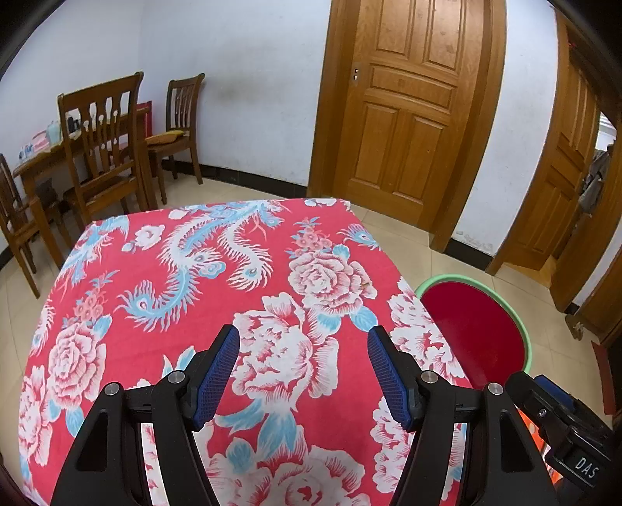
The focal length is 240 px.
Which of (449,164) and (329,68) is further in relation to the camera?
(449,164)

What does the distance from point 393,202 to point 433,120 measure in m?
0.65

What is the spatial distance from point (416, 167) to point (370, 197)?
400 mm

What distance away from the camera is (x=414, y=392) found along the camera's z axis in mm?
68

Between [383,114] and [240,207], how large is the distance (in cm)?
130.6

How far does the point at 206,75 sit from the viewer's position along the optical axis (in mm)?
1252

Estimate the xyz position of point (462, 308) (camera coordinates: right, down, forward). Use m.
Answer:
(0.316, 0.084, 0.405)

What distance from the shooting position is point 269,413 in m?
0.18

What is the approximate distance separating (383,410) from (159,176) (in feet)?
5.82

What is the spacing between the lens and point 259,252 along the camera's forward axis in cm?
34.6

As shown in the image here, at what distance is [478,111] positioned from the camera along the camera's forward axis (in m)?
0.84

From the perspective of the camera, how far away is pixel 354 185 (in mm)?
1601

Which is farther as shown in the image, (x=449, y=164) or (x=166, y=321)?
(x=449, y=164)

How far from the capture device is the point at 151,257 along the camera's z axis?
0.31 m

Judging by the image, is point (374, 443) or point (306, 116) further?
point (306, 116)

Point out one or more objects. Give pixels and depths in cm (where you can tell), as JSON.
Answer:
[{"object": "red floral cloth", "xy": [217, 272], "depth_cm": 30.5}, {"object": "dining table", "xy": [42, 164]}, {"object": "tiny brown scrap", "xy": [365, 285], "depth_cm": 31.6}]

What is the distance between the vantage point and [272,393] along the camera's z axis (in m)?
0.20

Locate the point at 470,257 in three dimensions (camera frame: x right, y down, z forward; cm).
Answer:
(107.1, -6.1, 129.1)
